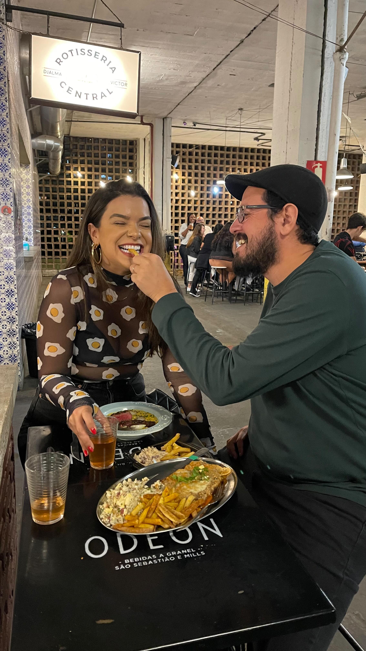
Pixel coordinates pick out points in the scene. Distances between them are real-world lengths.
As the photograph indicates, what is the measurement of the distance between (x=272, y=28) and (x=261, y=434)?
5.89m

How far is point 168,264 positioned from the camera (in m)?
4.79

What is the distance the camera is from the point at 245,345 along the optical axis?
42.5 inches

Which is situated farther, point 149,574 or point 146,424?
point 146,424

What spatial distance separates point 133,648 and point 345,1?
4878 millimetres

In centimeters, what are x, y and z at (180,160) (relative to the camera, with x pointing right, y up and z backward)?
(-6, 462, -1245)

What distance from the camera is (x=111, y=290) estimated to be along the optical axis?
1709mm

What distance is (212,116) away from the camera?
981 cm

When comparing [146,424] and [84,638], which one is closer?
[84,638]

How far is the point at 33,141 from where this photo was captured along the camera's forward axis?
340 inches

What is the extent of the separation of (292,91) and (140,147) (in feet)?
28.2

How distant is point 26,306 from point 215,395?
4155 mm

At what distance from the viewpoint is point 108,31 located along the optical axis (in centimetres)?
576

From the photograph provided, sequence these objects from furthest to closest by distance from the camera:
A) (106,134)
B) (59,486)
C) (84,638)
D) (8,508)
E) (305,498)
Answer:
(106,134) → (8,508) → (305,498) → (59,486) → (84,638)

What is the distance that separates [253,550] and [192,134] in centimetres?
1189

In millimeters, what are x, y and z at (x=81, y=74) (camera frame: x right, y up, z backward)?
(-933, 2320, -4113)

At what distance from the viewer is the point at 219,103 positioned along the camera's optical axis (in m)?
8.86

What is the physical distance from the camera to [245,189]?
136cm

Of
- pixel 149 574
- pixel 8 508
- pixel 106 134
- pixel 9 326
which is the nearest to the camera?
pixel 149 574

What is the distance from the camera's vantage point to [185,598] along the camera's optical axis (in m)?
0.72

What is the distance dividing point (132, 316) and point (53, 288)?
1.02 ft

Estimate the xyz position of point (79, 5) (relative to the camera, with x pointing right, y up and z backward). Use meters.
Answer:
(-1.17, 3.62, -5.04)

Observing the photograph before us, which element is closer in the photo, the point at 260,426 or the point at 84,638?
the point at 84,638
